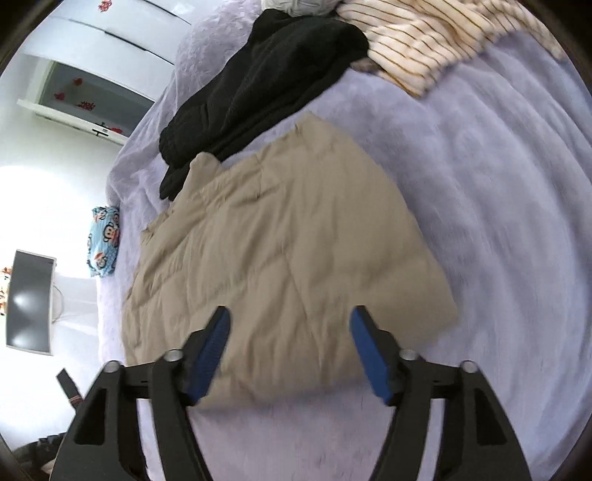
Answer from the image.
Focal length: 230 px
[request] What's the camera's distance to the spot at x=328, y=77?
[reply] 23.7 cm or so.
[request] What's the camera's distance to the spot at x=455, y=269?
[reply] 14.1 cm or so.
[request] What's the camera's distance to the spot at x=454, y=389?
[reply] 5.7 cm or so.
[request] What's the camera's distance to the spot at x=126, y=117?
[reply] 181.4 cm or so.
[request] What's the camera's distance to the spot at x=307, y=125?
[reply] 21.7 cm or so.
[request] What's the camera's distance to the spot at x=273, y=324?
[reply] 16.4 cm or so.
